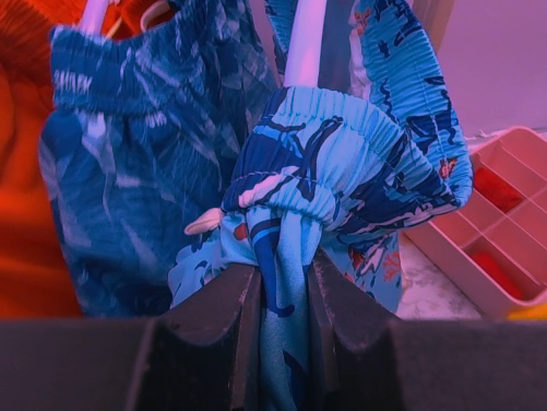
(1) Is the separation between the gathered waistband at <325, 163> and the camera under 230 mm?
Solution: yes
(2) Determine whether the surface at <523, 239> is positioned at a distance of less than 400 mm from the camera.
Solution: no
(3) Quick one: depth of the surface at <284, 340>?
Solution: 103 mm
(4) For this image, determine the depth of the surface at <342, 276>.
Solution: 104 mm
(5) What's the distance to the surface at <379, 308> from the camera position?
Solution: 85 mm
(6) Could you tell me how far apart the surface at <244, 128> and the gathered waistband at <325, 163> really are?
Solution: 413 mm
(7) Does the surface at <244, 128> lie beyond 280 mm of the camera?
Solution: yes
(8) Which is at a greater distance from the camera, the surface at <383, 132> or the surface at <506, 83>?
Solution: the surface at <506, 83>
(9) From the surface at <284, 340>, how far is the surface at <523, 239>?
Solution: 661 mm
